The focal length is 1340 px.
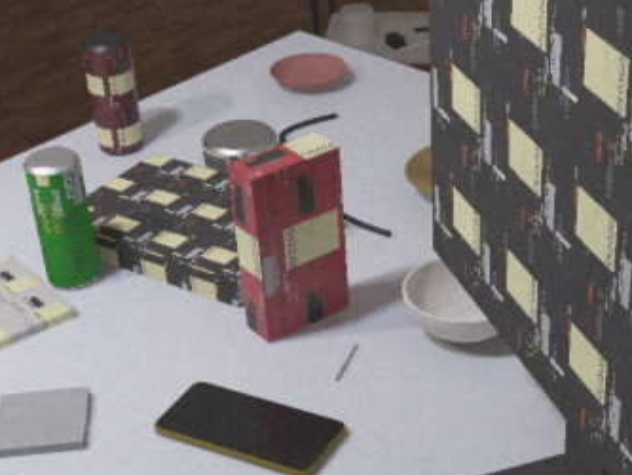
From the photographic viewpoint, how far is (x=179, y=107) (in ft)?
5.538

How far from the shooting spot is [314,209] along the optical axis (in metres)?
1.202

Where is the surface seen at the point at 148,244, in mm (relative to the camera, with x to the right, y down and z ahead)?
(-166, 7, 1341)

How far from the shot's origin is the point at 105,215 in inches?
54.99

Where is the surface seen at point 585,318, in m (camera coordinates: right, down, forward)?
(0.169, 0.050, 0.837)

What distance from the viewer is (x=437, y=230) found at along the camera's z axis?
42.62 inches

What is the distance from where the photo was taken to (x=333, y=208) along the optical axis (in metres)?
1.215

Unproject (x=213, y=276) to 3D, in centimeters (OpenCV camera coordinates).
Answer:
(-9.8, 3.7, 128.8)

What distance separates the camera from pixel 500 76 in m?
0.894

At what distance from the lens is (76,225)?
1.303 meters

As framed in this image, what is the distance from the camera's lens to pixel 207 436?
43.66 inches

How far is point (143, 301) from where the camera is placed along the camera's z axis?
1.310 metres
